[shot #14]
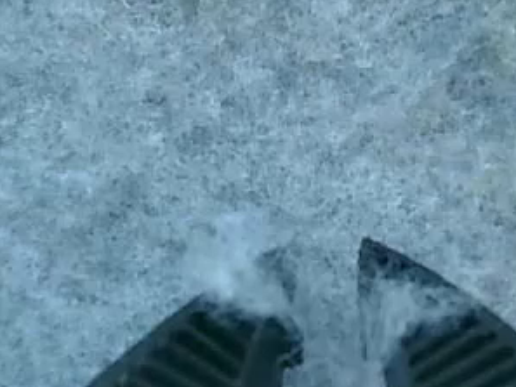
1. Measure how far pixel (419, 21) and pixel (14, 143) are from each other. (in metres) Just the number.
0.07
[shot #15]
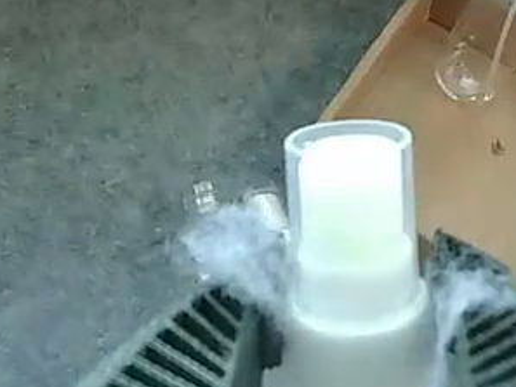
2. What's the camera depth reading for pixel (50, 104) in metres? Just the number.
0.42
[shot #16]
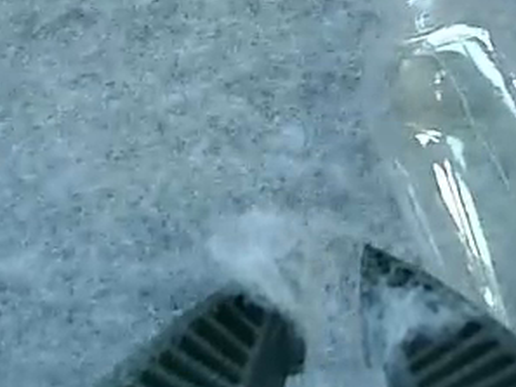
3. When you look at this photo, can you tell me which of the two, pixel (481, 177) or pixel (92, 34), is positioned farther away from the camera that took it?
pixel (92, 34)
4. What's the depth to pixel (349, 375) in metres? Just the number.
0.16
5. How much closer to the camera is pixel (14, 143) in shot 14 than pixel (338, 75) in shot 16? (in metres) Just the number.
0.04
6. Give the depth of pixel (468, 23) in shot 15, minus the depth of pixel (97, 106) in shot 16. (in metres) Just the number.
0.21
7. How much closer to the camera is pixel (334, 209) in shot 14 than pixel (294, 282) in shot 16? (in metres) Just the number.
0.04
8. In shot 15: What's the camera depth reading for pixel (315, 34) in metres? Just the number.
0.45
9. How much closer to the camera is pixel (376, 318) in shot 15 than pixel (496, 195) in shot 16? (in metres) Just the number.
0.05
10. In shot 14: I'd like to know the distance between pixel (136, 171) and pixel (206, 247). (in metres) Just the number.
0.02
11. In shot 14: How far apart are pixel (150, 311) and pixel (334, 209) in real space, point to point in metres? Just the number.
0.04
